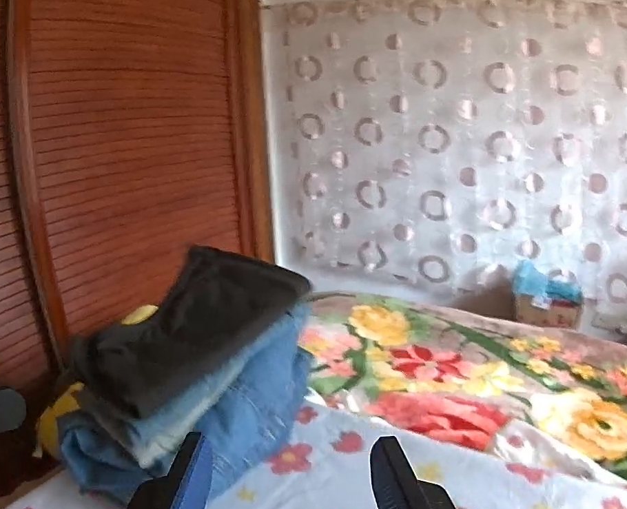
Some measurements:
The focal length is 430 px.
[request] I'd like the distance from the camera to the spot at column 188, row 142. (in meters) Round it. Leave out the unit.
[reply] 1.1
[request] Depth check: which is nearer the camera, the spot at column 355, row 319 or the spot at column 503, row 260?
[reply] spot at column 355, row 319
[request] From this vantage point, how far off is the spot at column 264, row 129 in meters? Round it. Leave out the unit.
[reply] 2.3
[request] Let me check the distance from the spot at column 188, row 142 to the spot at column 503, row 260. (in meters) Round it. Leave out the unit.
[reply] 1.5
[request] What's the z-distance of the spot at column 299, row 361 from the camera in meters? Round it. Leave out the unit.
[reply] 0.5
[request] is the spot at column 466, row 326 closer than 0.6 metres to the camera
Write 1 for yes and 0 for no.
[reply] 0
[request] Need depth of the spot at column 252, row 450 from the camera. (in meters) Round it. Leave out the unit.
[reply] 0.4
